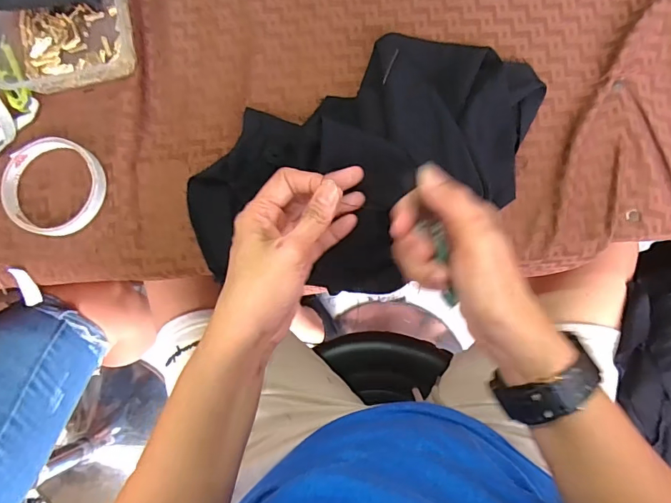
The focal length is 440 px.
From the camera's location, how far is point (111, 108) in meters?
0.418

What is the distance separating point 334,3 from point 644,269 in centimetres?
44.8

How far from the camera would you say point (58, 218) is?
0.411 m

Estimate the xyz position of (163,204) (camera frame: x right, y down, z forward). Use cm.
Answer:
(-15.0, -4.1, 40.3)

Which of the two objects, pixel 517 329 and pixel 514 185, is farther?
pixel 514 185

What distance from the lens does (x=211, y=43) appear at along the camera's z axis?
42.9cm

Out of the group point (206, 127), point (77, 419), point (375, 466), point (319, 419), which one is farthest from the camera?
point (77, 419)

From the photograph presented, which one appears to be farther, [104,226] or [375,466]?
[104,226]

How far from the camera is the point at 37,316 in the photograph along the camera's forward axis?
614mm

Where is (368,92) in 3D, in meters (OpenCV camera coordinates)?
(0.030, -0.141, 0.388)

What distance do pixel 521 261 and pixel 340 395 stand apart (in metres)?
0.257

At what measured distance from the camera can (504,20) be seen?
1.315ft

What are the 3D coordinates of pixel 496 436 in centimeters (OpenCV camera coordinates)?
(16.0, 18.5, 42.6)

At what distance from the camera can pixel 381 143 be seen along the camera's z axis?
36.6 centimetres

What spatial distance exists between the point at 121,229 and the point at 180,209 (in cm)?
5.4

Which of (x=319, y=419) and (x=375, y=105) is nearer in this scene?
(x=375, y=105)

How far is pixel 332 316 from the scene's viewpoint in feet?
3.390

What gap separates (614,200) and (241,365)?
338 mm

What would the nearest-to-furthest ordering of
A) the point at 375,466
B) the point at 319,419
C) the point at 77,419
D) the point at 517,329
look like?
the point at 517,329 → the point at 375,466 → the point at 319,419 → the point at 77,419

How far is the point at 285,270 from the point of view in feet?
0.940

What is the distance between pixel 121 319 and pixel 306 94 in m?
0.482

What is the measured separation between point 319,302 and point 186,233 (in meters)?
0.656

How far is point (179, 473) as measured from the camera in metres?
0.287
